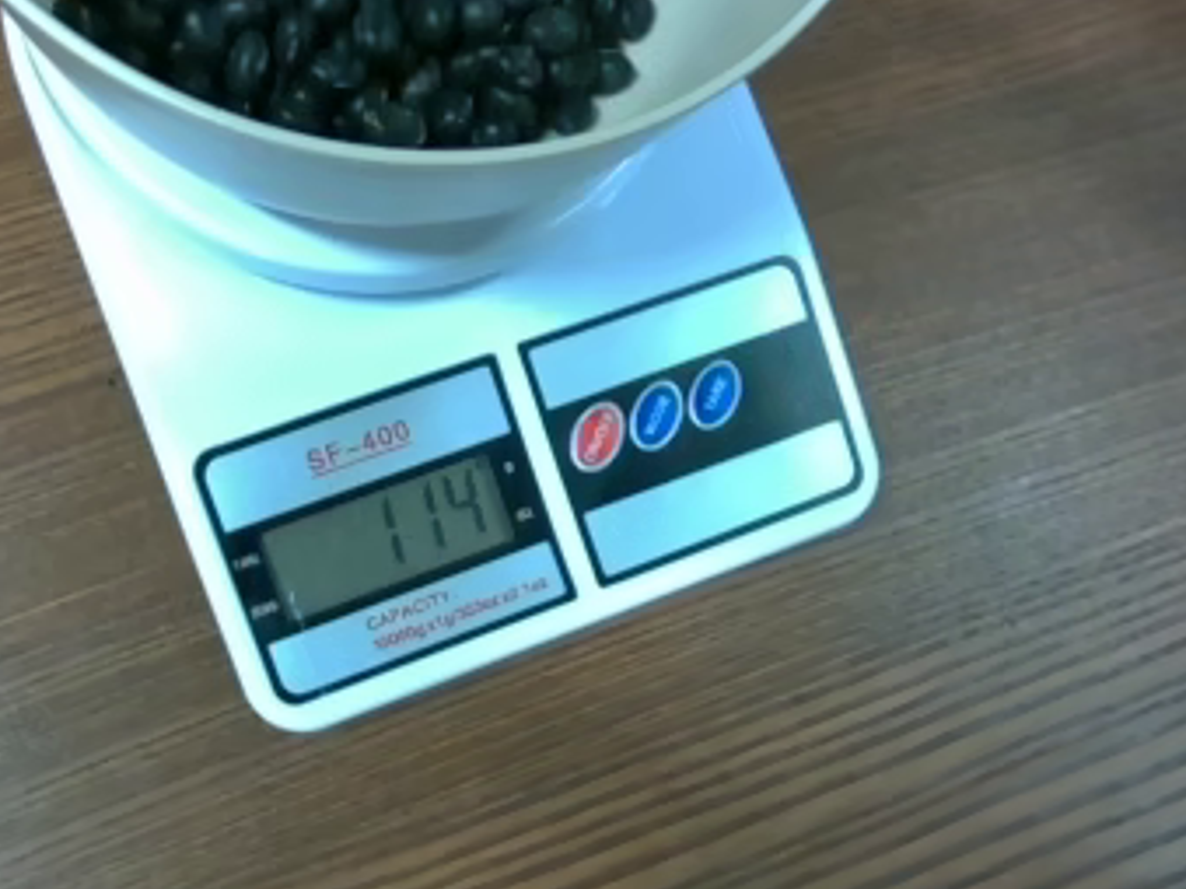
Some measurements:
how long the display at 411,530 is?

5.0 centimetres

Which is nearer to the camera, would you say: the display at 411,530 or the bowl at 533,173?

The bowl

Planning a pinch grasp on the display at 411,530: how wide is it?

1.9 centimetres

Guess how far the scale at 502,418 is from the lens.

24.3 centimetres

